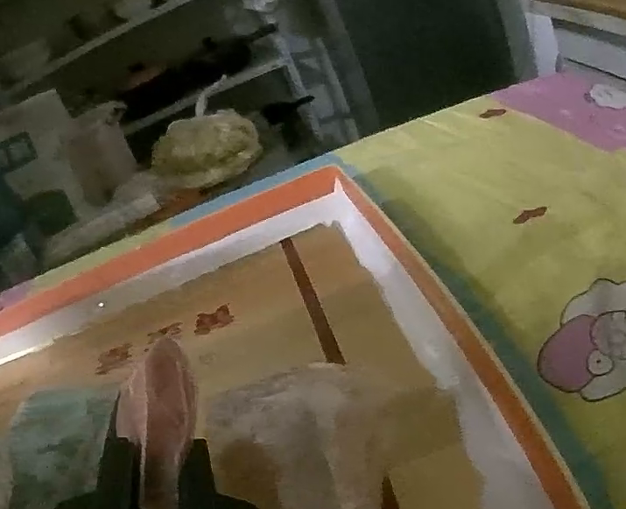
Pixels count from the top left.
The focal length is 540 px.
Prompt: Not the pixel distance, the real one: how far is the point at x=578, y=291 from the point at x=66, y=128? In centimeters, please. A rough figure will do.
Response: 130 cm

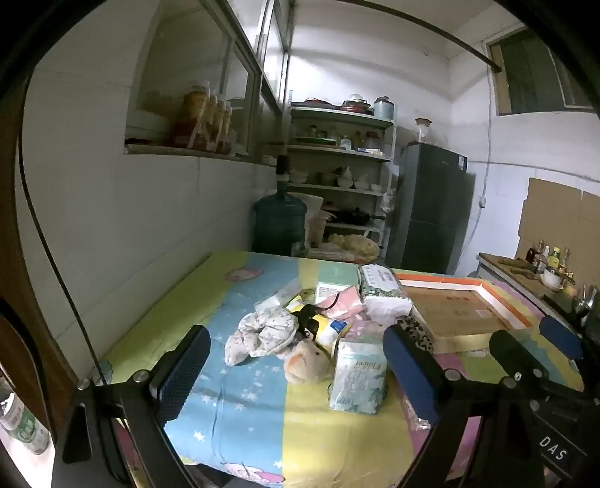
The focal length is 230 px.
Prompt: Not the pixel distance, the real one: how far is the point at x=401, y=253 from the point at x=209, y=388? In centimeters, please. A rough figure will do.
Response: 213 cm

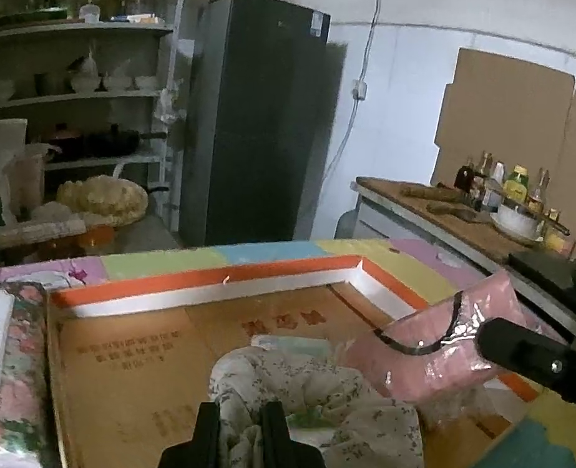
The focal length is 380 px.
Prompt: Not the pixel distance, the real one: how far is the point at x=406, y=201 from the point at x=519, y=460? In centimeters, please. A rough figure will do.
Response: 97 cm

